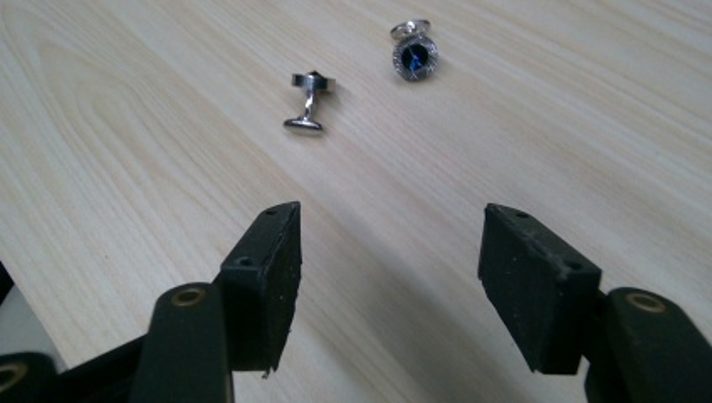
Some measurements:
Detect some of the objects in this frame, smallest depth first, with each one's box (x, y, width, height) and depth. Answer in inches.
- silver cufflink: [391, 20, 47, 61]; 5.9 in
- silver cufflink: [284, 71, 52, 63]; 5.9 in

